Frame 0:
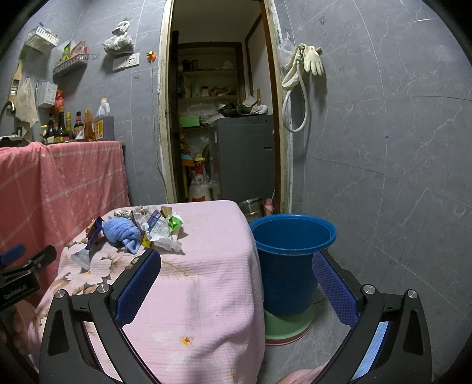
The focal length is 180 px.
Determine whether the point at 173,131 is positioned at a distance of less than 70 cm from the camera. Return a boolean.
False
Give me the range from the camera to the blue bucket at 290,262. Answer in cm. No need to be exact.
39 cm.
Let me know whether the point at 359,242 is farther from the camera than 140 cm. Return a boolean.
False
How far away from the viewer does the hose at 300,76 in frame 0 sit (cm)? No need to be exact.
77 cm.
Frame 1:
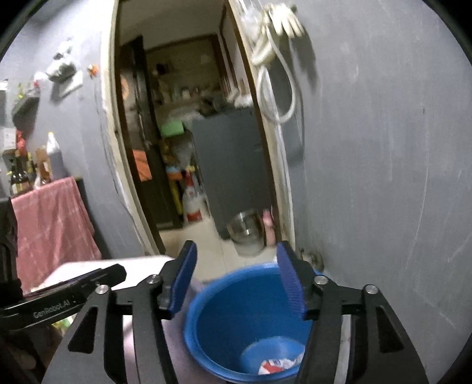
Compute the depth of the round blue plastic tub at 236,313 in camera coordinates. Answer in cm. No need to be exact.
36 cm.
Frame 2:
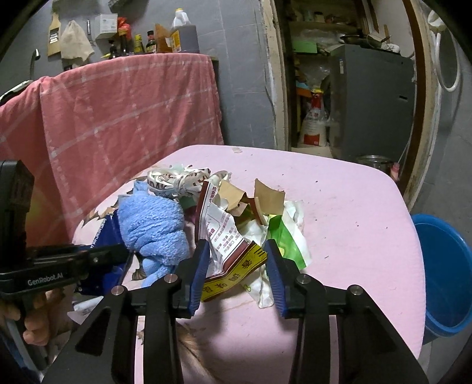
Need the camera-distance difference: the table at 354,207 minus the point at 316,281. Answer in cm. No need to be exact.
11 cm.
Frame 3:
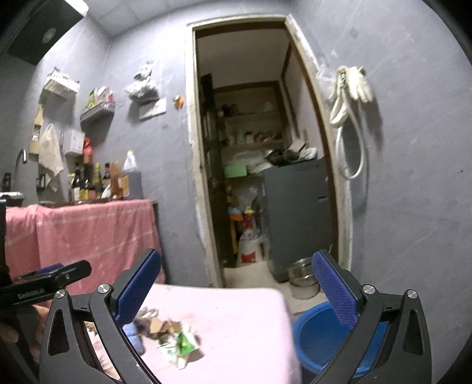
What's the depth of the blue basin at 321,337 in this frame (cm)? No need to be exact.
33 cm.
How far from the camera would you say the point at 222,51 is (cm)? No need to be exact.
135 cm.
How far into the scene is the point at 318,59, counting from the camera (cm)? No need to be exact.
74 cm.
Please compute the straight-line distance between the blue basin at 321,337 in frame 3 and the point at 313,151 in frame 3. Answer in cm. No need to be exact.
136 cm.
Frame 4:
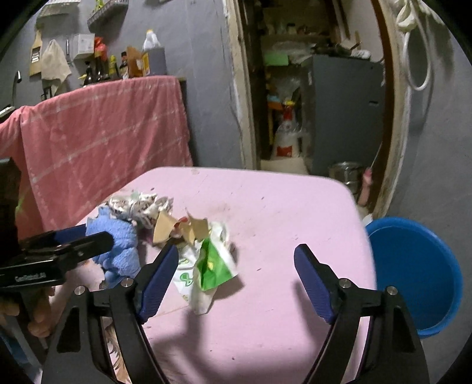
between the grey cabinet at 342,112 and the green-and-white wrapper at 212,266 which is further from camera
The grey cabinet.
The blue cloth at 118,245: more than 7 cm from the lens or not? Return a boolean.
True
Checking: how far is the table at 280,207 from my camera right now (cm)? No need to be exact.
24 cm.
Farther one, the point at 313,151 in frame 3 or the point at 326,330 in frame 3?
The point at 313,151 in frame 3.
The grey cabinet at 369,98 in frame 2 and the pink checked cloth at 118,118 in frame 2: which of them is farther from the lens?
The grey cabinet.
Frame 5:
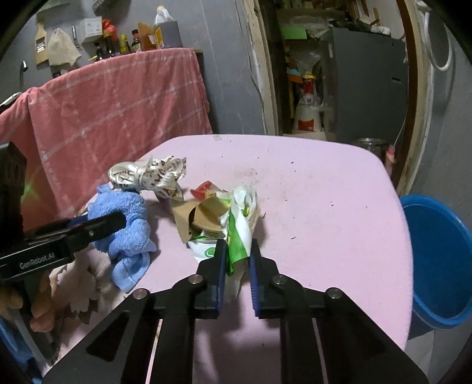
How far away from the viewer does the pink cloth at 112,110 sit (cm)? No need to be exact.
29 cm.
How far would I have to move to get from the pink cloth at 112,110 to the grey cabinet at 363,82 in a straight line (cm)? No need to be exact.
111 cm.
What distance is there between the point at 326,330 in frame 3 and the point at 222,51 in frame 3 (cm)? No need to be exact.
207 cm.
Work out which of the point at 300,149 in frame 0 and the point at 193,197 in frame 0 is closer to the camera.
The point at 300,149 in frame 0.
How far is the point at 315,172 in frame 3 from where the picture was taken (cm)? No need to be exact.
116 cm.
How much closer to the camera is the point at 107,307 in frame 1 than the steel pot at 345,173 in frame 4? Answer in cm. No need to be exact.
77 cm.
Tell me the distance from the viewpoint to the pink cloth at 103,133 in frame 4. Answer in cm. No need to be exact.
32 cm.
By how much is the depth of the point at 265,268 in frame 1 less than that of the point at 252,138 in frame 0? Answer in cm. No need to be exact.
99 cm.
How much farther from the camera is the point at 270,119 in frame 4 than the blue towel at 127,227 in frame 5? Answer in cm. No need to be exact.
132 cm.
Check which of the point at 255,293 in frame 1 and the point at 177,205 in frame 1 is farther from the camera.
The point at 177,205 in frame 1.
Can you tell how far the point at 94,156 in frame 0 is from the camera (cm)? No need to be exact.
50 cm.
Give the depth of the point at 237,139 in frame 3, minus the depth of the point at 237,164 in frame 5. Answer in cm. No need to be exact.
183 cm.
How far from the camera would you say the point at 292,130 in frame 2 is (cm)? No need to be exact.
139 cm.
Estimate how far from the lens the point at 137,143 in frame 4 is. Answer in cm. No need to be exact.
43 cm.
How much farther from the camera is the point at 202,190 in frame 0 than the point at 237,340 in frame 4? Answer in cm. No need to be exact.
179 cm.
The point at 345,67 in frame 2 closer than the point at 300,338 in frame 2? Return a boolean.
False
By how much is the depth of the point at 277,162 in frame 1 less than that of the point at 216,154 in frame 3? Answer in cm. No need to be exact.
89 cm.
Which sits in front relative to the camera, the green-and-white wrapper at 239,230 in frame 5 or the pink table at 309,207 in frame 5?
The green-and-white wrapper.
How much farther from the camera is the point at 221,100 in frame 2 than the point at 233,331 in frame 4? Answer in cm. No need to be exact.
57 cm.
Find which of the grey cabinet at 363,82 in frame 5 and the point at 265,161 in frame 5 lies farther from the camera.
The grey cabinet at 363,82 in frame 5.
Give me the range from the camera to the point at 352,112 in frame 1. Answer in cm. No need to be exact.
40 cm.
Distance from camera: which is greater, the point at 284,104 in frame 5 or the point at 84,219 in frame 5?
The point at 284,104 in frame 5.
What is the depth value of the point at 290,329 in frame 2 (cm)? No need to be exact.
9 cm.
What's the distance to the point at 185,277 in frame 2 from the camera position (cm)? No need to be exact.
8 cm.
